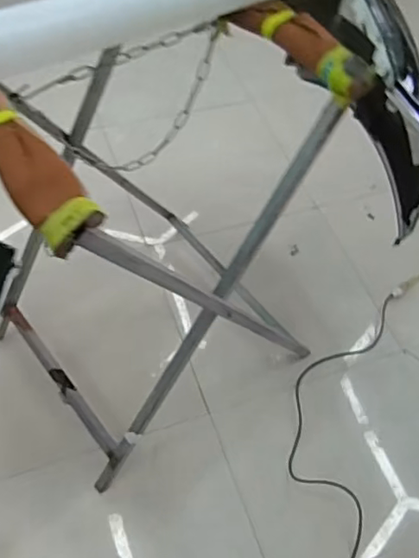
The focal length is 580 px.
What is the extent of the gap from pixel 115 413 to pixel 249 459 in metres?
0.429

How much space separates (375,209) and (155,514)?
122.5cm

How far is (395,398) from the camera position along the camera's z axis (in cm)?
168.4

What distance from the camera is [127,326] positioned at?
167.2cm

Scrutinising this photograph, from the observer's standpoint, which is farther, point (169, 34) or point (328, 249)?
point (328, 249)

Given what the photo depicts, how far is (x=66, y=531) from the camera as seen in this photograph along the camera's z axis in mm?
1310

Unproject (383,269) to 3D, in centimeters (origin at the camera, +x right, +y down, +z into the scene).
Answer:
(61.0, -3.2, 198.9)

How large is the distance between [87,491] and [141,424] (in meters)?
0.249

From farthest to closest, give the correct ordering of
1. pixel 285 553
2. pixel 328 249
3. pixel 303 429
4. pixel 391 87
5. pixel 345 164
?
pixel 345 164 → pixel 328 249 → pixel 303 429 → pixel 285 553 → pixel 391 87

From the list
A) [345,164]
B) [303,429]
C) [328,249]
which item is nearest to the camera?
[303,429]

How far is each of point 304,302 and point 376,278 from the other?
329mm

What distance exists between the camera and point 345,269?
1.796 m

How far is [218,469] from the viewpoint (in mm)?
1442

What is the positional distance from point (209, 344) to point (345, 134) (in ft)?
3.063

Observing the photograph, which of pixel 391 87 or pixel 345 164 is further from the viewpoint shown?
pixel 345 164

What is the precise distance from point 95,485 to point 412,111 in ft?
3.567

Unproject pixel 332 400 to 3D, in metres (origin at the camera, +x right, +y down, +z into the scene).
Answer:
(0.333, 0.330, 1.525)

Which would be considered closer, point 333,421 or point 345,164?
point 333,421

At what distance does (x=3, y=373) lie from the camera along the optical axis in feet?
4.955

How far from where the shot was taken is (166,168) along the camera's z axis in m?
2.751

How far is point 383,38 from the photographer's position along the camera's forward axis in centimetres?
86.5

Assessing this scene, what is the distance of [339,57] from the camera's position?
0.870 metres

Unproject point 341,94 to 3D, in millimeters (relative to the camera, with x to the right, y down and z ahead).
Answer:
(205, -282, 892)
